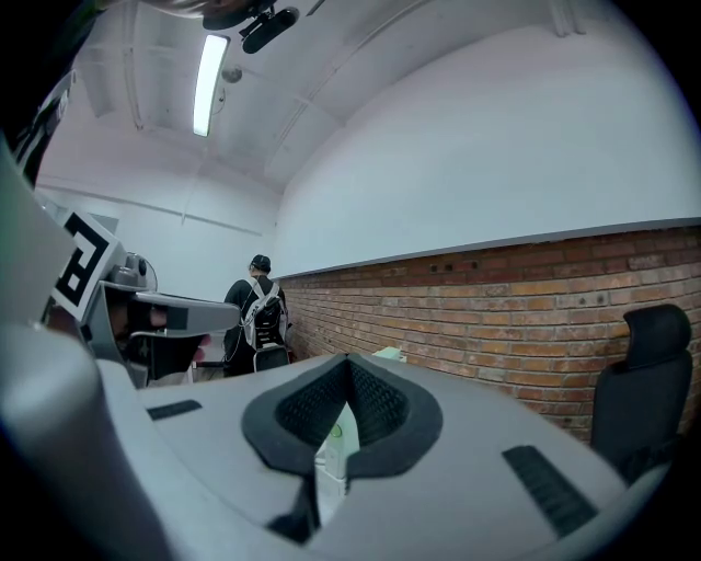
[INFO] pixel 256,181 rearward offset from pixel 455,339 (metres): 1.78
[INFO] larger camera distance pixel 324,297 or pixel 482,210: pixel 324,297
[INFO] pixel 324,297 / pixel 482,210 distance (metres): 1.27
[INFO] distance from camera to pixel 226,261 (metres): 2.07
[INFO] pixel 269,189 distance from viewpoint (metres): 2.57
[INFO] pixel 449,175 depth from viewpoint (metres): 0.62
